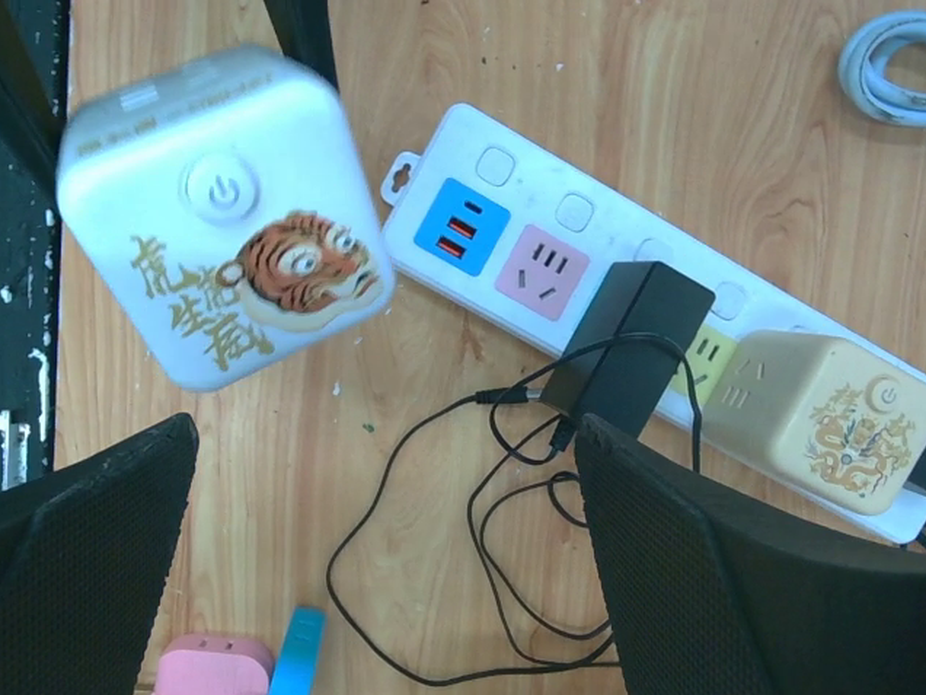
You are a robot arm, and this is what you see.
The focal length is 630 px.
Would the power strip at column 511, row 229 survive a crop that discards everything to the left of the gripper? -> yes
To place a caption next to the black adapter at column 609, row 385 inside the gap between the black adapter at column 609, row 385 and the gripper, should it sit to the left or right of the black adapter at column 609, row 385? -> left
